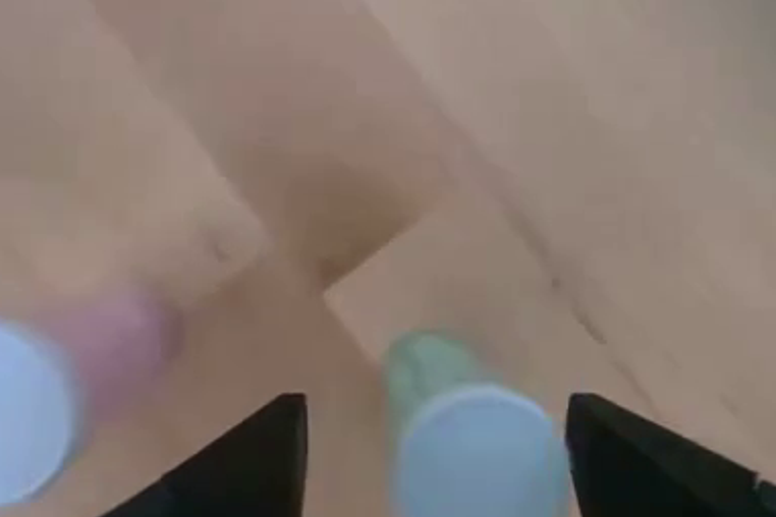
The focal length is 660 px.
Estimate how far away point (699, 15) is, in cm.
14.2
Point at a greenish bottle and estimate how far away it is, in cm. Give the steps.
Location: (475, 477)
Edges: (395, 453), (562, 441)
Span in the image = √((562 - 395)² + (453 - 441)²) = 167 px
Physical span ≈ 2.3 cm
Distance from the camera = focal length × physical span / span in the image = 660 × 2.3 / 167 = 9.1 cm
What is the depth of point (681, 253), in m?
0.15
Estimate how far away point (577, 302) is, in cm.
14.9
